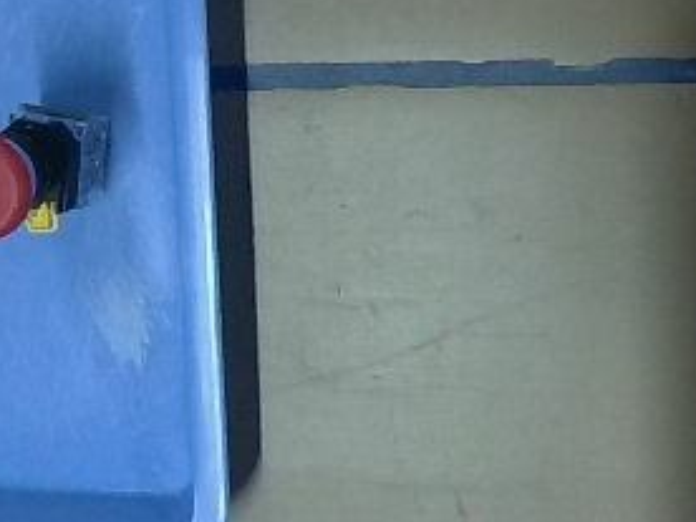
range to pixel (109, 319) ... 49.0 cm
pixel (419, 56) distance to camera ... 44.0 cm
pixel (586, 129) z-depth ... 43.5 cm
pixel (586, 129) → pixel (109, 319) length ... 20.8 cm
